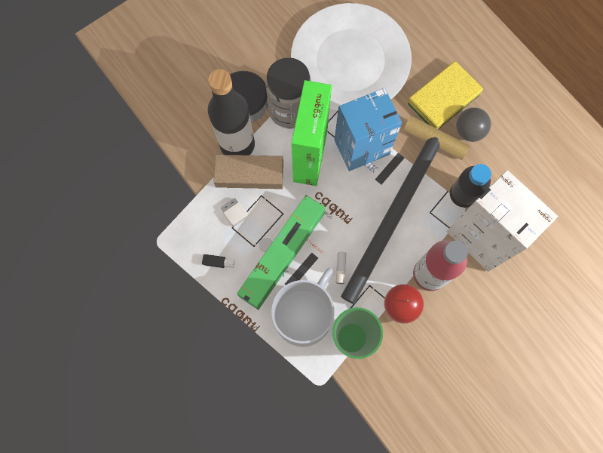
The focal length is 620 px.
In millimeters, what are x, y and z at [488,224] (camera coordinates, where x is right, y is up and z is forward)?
(261, 3, 867)

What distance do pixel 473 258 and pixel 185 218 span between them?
0.476 m

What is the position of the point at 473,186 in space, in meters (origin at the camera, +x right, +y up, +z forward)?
(0.263, 0.061, 0.943)

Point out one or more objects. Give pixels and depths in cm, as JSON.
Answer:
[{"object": "jar", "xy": [286, 90], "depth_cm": 94.3}, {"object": "plate", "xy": [353, 51], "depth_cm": 109.1}, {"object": "bottle", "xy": [470, 185], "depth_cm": 94.5}]

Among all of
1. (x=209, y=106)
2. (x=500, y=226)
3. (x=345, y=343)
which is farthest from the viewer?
(x=345, y=343)

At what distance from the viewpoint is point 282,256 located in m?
0.962

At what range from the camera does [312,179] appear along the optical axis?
1003mm

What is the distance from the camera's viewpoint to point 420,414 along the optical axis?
0.949 metres

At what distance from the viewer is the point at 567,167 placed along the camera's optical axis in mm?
1045

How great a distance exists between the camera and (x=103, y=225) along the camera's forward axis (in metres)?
1.861

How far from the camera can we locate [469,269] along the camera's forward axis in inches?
39.49

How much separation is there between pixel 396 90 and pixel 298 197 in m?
0.251

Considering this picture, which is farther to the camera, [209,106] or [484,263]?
[484,263]

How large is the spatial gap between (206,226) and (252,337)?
0.825 metres

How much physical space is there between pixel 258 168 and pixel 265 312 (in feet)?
0.767

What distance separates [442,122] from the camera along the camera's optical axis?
1.041 meters

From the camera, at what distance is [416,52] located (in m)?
1.098
